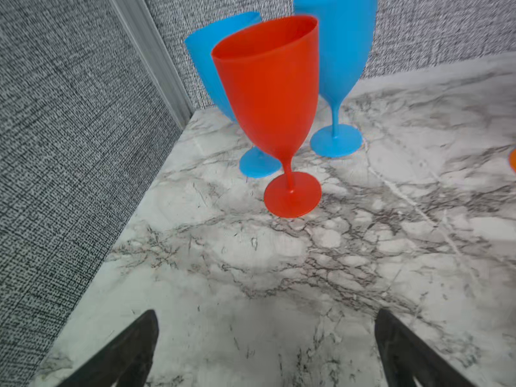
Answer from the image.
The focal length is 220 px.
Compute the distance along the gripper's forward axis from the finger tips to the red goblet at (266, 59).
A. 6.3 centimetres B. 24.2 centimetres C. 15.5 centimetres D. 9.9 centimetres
D. 9.9 centimetres
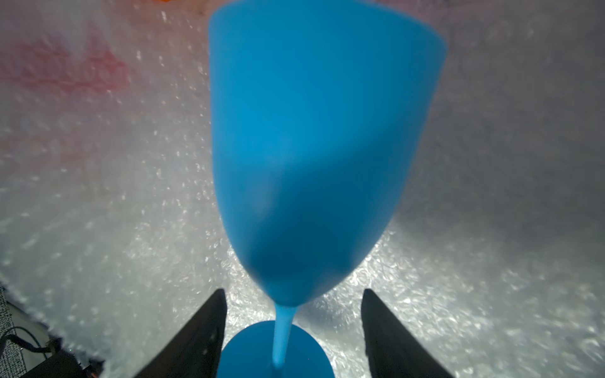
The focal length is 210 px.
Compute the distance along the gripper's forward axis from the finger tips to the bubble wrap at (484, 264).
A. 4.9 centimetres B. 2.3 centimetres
B. 2.3 centimetres
